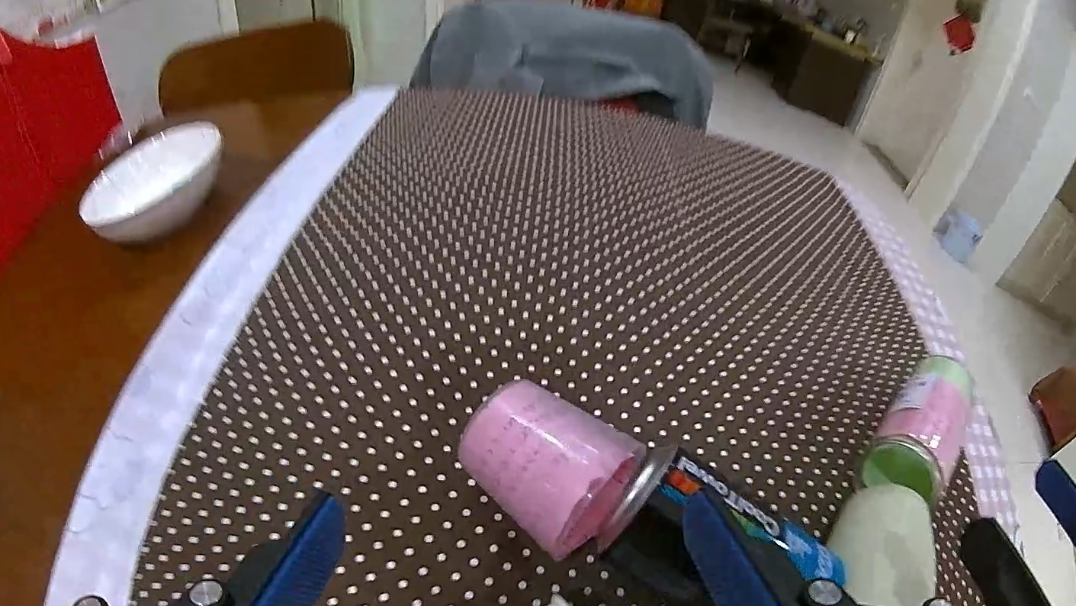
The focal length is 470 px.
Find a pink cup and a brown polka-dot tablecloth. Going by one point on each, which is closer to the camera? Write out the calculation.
Pink cup: pixel (547, 461), depth: about 19.3 cm
Brown polka-dot tablecloth: pixel (547, 255), depth: about 34.9 cm
Depths: 19.3 < 34.9
Closer to the camera: pink cup
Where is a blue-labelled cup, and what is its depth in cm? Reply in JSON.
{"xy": [753, 507], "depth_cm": 17.9}
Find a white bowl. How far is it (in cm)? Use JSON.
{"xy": [154, 182], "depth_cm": 36.8}
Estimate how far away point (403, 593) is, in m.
0.21
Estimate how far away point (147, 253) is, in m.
0.33
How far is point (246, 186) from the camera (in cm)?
39.1
